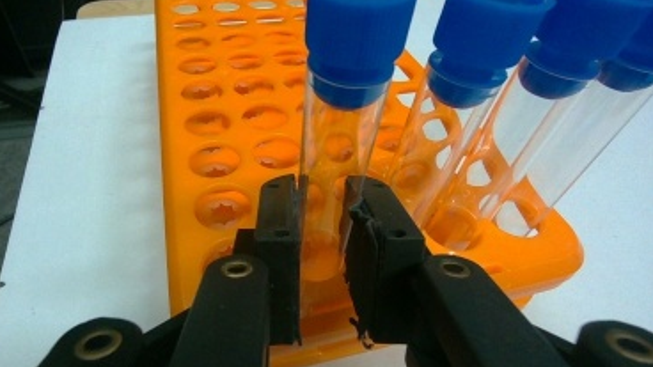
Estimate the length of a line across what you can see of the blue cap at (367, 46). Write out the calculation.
Physical size ≈ 1.3 cm
Edges: (307, 46), (403, 46)
Size in pixels = 403 − 307 = 96 px
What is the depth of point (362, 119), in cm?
6.2
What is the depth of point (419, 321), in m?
0.074
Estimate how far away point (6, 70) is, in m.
1.151
